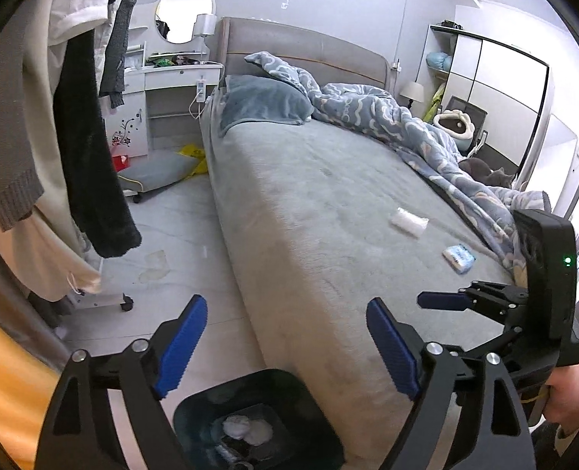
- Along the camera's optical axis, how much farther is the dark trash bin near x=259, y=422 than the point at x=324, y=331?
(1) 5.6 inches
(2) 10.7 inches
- (1)
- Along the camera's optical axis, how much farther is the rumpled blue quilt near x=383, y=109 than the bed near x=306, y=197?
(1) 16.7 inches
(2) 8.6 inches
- (1)
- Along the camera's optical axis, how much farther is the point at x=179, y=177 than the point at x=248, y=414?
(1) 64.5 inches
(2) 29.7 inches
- (2)
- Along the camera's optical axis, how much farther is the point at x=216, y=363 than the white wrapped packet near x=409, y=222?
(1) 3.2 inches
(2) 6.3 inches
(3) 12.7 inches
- (2)
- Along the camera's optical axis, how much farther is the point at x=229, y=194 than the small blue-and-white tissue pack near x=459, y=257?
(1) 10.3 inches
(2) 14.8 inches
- (2)
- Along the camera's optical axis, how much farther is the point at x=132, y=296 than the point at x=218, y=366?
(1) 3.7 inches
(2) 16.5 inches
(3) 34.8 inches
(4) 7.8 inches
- (1)
